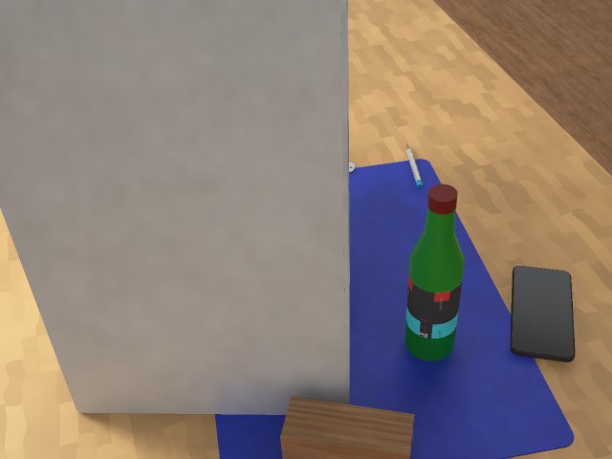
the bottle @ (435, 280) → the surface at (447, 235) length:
5.4 centimeters.
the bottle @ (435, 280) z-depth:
84.7 centimeters.
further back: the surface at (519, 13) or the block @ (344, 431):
The surface at (519, 13).
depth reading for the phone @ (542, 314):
97.2 centimeters.
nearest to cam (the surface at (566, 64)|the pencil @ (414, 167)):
The pencil @ (414, 167).
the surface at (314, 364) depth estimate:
82.3 centimeters.
